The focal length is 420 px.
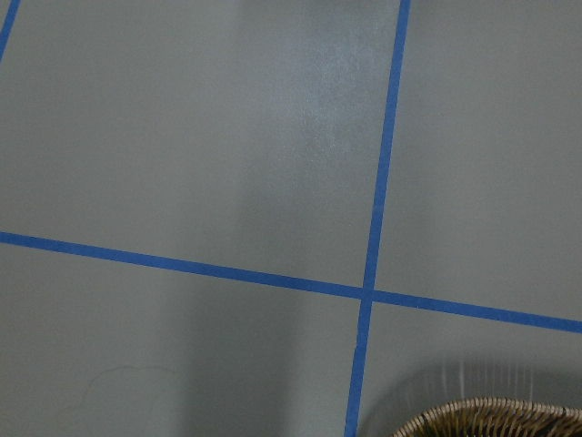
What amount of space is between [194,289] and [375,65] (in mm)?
298

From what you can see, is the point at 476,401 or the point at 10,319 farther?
the point at 10,319

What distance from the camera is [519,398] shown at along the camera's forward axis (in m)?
0.37

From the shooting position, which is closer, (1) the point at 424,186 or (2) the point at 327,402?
(2) the point at 327,402

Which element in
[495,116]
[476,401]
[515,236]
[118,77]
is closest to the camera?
[476,401]

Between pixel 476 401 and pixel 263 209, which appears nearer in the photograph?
pixel 476 401

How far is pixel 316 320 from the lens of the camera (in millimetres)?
394

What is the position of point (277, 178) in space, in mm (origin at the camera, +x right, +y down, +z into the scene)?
(-14, -39, 426)

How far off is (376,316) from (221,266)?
155 millimetres

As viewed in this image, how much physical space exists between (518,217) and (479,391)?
0.17 meters

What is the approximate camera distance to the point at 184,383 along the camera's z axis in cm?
38.7

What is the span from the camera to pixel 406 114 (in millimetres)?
434

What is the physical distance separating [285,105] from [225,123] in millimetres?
67

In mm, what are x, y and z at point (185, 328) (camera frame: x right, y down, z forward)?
(-100, 105, 398)

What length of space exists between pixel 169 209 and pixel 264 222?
0.319ft

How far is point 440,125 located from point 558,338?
0.23 m

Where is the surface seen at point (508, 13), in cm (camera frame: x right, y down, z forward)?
(23.6, -22.1, 45.3)

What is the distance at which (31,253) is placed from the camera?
421mm

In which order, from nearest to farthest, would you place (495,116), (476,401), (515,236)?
(476,401)
(515,236)
(495,116)

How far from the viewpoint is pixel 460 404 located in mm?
343

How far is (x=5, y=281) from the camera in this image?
0.42 meters

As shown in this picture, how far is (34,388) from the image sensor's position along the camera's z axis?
1.286 ft

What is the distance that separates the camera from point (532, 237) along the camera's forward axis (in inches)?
15.77
